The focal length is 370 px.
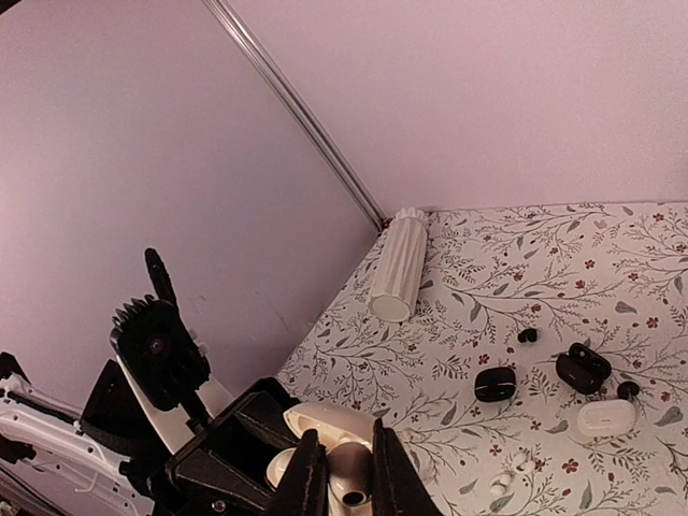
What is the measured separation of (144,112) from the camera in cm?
59.6

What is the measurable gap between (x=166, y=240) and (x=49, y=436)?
0.455 m

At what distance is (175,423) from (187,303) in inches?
21.22

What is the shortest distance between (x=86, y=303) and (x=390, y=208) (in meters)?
0.714

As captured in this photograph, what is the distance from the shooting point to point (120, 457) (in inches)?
9.55

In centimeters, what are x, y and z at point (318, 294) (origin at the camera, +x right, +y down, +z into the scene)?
(-6.2, 8.9, 85.9)

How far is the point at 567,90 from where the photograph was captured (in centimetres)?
42.7

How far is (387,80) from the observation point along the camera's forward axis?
0.617 meters

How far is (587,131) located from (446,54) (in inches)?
9.88

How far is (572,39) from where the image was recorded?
1.195ft

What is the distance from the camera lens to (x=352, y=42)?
592 mm

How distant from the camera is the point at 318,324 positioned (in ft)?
2.487

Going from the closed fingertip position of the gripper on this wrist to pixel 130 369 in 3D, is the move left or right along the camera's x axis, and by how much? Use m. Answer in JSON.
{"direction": "left", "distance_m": 0.100}

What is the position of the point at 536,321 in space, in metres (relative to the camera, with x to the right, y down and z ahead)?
(0.264, 0.091, 0.453)

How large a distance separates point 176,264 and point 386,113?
50.2 centimetres

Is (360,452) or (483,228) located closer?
(360,452)

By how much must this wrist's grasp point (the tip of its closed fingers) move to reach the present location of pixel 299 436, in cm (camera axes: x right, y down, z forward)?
(-2.0, 2.1, 4.2)

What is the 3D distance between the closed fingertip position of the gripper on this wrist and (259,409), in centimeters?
9.3

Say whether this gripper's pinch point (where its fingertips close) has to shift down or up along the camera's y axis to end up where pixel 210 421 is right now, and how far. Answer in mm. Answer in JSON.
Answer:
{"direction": "down", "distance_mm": 40}

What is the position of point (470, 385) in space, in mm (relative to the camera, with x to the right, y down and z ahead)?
(166, 172, 448)

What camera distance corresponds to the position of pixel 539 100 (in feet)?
1.537

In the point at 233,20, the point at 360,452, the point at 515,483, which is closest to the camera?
the point at 360,452

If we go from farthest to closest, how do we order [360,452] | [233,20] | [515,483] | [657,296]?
[233,20], [657,296], [515,483], [360,452]

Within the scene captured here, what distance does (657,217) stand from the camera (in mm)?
418

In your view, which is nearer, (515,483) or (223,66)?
(515,483)

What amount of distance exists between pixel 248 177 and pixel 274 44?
30.1cm
